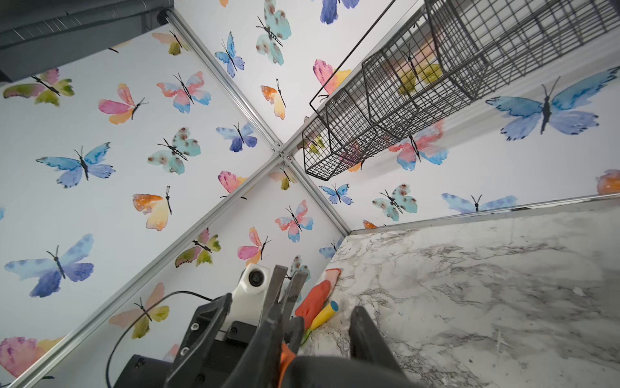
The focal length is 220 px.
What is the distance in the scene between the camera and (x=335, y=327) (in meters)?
0.526

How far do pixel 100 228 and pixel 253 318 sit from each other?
0.554 meters

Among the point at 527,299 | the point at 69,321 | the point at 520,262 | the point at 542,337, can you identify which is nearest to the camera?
the point at 542,337

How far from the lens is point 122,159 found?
594 mm

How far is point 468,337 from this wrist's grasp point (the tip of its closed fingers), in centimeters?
36.0

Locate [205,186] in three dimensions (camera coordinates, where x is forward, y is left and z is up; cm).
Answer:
(68.8, 33.6, 1.9)

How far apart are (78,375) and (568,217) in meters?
0.998

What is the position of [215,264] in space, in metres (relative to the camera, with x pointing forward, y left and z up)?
(0.657, 0.291, -0.204)

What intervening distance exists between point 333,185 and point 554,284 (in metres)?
0.566

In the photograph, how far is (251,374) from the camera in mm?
62

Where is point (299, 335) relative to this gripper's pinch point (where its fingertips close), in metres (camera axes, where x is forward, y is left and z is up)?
(0.114, 0.012, -0.078)

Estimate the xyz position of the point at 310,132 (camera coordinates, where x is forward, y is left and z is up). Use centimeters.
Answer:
(66.7, 0.3, 17.2)

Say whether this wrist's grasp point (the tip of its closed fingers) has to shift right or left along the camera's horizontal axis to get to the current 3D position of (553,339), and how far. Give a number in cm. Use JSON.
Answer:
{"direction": "right", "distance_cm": 29.4}

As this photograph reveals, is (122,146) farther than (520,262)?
Yes

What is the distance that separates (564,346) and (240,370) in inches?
15.23

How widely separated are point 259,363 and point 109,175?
736 millimetres

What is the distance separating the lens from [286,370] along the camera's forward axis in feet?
0.237

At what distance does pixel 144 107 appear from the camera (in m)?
0.639

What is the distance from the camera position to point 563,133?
35.1 centimetres

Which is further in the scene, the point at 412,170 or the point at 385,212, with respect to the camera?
the point at 385,212

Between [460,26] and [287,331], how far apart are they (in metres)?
0.458

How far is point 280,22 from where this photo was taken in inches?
20.85

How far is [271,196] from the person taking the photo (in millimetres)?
784

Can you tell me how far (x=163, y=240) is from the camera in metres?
0.607

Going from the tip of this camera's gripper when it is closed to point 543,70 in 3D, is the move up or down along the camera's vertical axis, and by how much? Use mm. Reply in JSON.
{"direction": "up", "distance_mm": 221}

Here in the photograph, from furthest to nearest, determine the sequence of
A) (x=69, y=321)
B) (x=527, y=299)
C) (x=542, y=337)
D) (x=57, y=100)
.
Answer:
1. (x=57, y=100)
2. (x=69, y=321)
3. (x=527, y=299)
4. (x=542, y=337)

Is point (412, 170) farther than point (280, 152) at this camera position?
No
